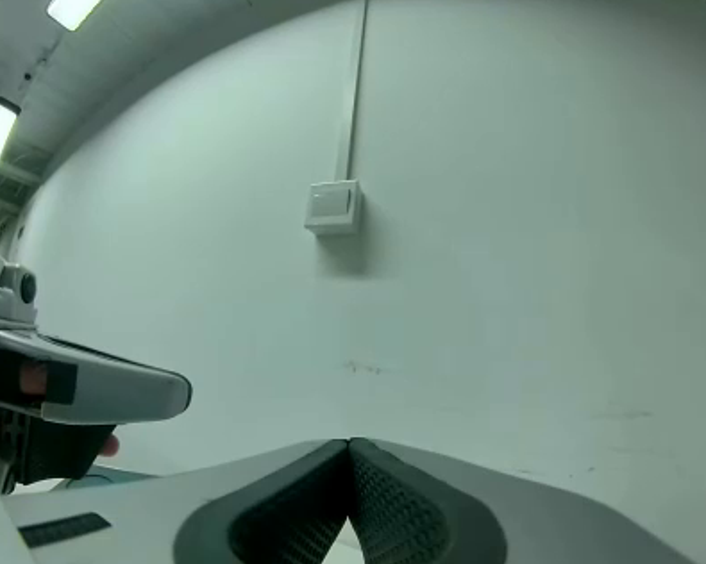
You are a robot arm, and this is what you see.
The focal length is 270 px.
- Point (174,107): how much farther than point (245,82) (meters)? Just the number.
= 0.132
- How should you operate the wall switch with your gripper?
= Keep your fingers closed and press the rocker gently, without pushing hard against the wall.
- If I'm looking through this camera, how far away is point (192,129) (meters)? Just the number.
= 0.745
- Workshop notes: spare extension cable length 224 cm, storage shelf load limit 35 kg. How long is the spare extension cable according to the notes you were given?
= 224 cm
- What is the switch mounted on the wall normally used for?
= It is normally used to turn something such as the lights on or off.
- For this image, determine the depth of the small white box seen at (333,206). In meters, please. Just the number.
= 0.451
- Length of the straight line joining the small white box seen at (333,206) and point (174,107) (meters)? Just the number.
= 0.936
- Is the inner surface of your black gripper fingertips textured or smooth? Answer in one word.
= Textured
